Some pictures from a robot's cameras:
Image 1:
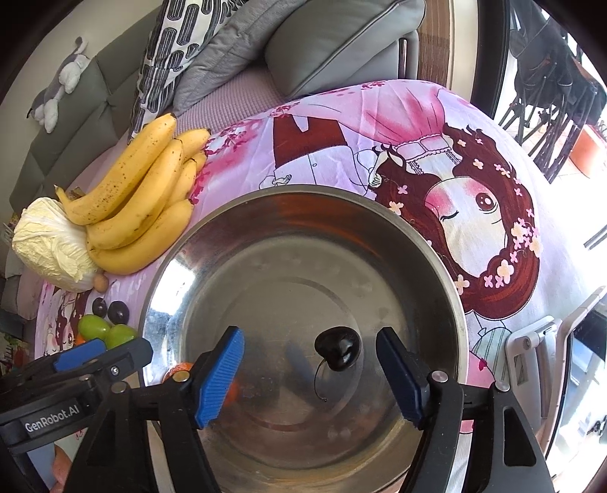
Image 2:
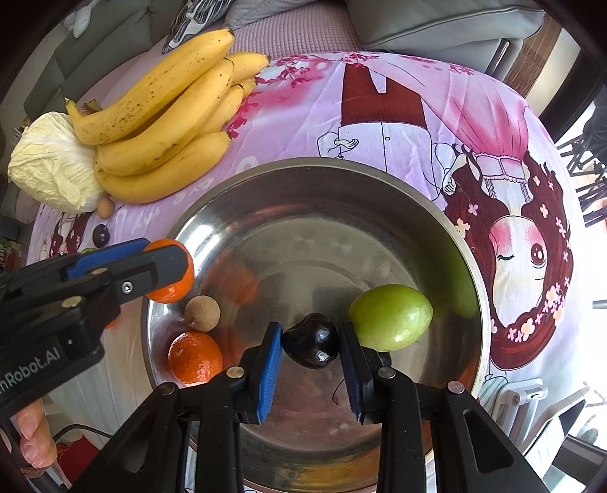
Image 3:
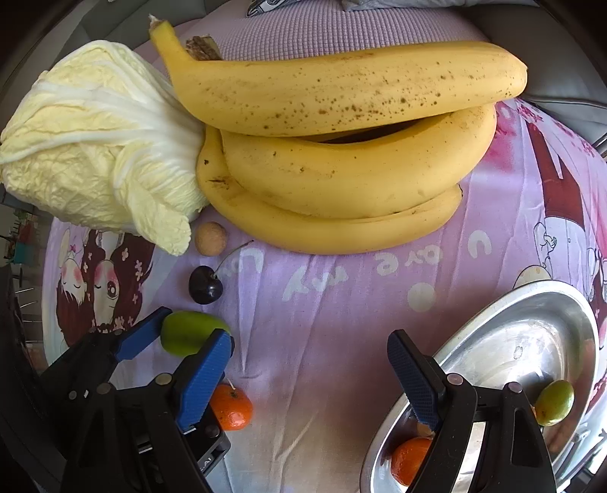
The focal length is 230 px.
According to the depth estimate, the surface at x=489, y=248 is 4 in from the camera.
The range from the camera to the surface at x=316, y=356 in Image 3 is 5 in.
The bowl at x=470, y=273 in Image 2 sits 4 in from the camera.
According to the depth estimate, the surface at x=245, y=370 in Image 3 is 5 in from the camera.
